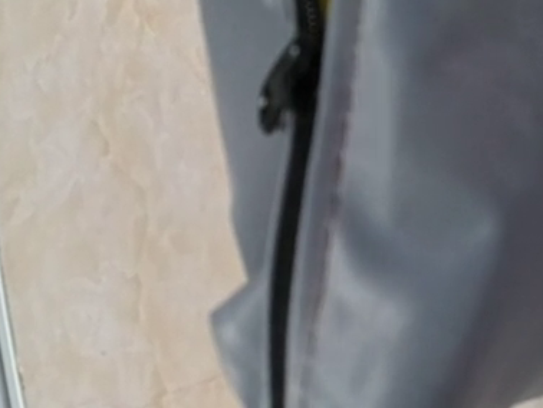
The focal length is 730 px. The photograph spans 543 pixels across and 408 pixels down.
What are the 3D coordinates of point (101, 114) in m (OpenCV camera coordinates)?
(-0.068, -0.036, 0.289)

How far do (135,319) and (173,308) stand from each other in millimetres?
20

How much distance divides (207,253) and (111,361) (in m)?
0.07

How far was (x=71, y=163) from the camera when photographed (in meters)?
0.30

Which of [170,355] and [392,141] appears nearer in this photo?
[392,141]

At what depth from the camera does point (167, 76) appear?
267 millimetres

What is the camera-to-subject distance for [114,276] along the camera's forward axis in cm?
27.8

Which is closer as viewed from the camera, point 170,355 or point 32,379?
point 170,355

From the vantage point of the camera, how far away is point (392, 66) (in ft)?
0.26

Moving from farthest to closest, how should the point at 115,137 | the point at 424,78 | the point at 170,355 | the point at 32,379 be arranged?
1. the point at 32,379
2. the point at 115,137
3. the point at 170,355
4. the point at 424,78

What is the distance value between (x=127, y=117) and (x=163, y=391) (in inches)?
4.10

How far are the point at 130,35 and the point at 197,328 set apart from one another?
11.8 cm

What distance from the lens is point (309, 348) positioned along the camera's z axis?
0.09m

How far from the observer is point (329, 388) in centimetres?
8.5

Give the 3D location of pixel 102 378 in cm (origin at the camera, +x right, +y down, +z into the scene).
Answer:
(-6.6, 6.8, 27.9)

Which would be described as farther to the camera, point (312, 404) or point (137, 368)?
point (137, 368)

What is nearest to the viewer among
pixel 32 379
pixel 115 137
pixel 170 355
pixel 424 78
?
pixel 424 78

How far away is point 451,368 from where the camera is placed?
79mm

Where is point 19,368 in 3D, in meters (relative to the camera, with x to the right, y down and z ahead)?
(-0.113, 0.074, 0.316)

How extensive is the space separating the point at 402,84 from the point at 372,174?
0.035 ft

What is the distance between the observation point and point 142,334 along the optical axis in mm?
266

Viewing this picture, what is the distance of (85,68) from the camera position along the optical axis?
0.30 metres

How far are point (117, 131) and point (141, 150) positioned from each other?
17mm
